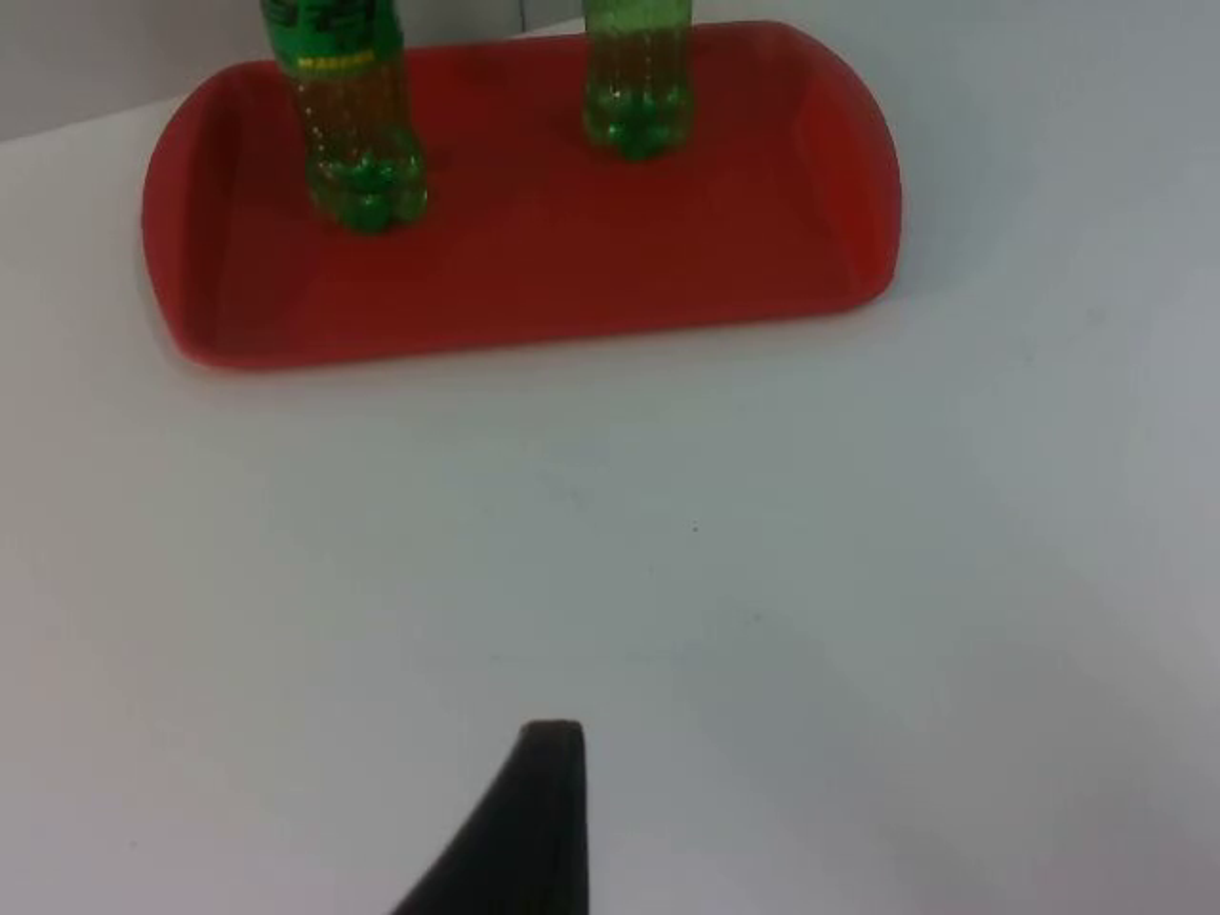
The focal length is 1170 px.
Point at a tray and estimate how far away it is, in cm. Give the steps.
Location: (548, 239)
Edges: (144, 225), (895, 162)
Apparent span = sqrt((895 - 144)**2 + (225 - 162)**2) = 754 px
Physical span ~ 37.7 cm
Depth = focal length * physical span / apparent span = 1170 * 37.7 / 754 = 58.5 cm
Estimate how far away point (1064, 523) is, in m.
0.490
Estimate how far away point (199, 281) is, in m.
0.562
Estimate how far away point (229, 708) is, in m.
0.438
